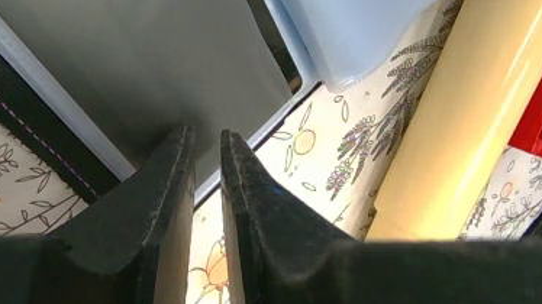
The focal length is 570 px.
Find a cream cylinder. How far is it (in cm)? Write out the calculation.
Pixel: (484, 112)
Endpoints: (422, 96), (510, 135)
Span in pixels = sqrt((510 - 422)**2 + (135 - 96)**2) = 96 px
Actual span ~ 3.2 cm
Depth = focal length * actual span / span in pixels = 570 * 3.2 / 96 = 19.0 cm
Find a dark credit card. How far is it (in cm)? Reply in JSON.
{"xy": [122, 12], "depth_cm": 12.8}
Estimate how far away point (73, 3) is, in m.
0.12
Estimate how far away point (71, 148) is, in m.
0.14
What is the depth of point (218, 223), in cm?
17.9
